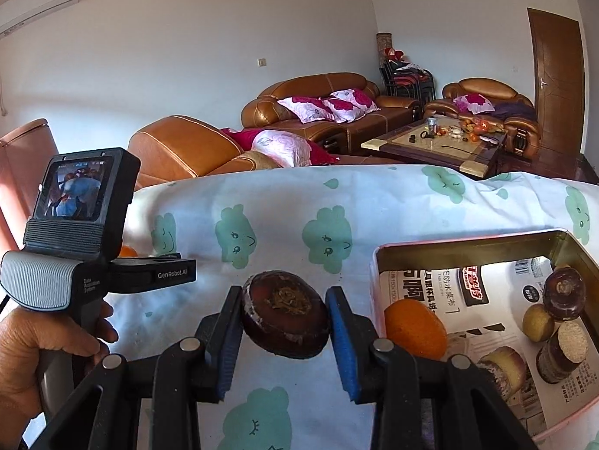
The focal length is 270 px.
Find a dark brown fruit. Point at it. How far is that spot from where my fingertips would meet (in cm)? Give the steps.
Where the fingertips would meet: pixel (285, 298), depth ≈ 12.9 cm
Dark brown fruit: pixel (284, 313), depth ≈ 9.8 cm
Forward = object depth - fingertip depth = 9.8 - 12.9 = -3.1 cm
Right of the fingertips ≈ -0.1 cm
Down from the fingertips ≈ -0.3 cm
Total distance = sqrt(forward^2 + right^2 + down^2) = sqrt((-3.1)^2 + (-0.1)^2 + (-0.3)^2) = 3.1 cm
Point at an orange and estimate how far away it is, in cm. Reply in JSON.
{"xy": [414, 326], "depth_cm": 12.0}
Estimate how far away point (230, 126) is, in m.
2.48
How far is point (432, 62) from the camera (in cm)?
310.5
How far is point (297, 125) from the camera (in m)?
2.12
